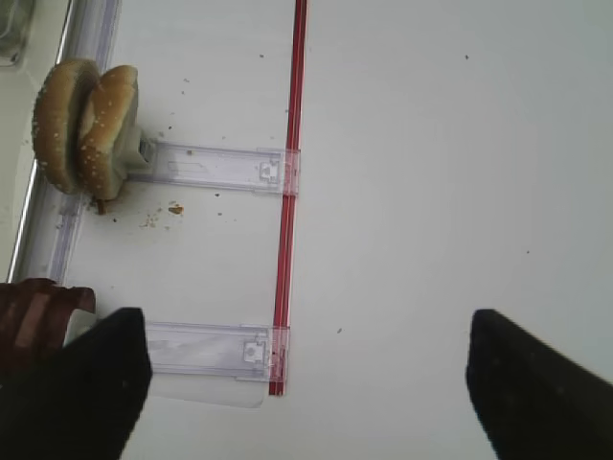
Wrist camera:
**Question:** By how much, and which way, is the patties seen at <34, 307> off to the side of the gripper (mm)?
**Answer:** About 161 mm to the left.

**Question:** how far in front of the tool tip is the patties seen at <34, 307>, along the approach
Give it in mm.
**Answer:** Still 140 mm.

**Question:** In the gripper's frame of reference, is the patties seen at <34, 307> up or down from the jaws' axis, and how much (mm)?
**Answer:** The gripper should go 78 mm down.

